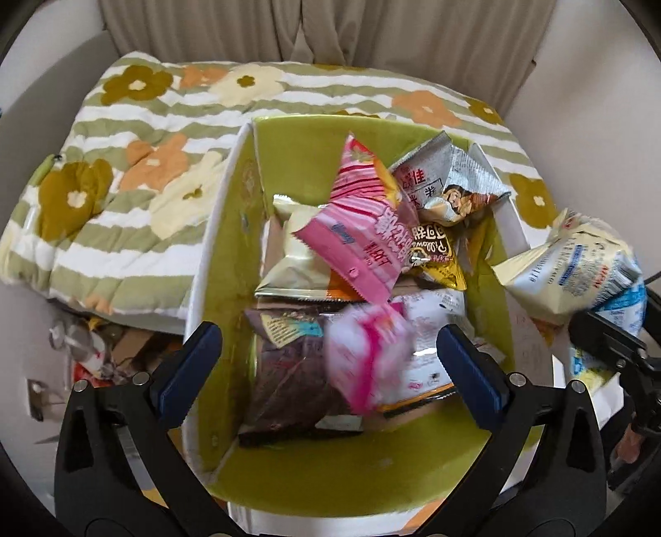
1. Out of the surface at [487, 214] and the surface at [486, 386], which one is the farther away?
In this photo, of the surface at [487, 214] and the surface at [486, 386], the more distant one is the surface at [487, 214].
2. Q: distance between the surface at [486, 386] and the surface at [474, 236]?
From the surface at [486, 386] to the surface at [474, 236] it is 20.3 centimetres.
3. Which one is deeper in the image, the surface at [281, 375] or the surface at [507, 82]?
Ranking the surface at [507, 82] and the surface at [281, 375] by depth, the farther comes out as the surface at [507, 82].
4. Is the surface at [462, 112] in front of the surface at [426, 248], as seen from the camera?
no
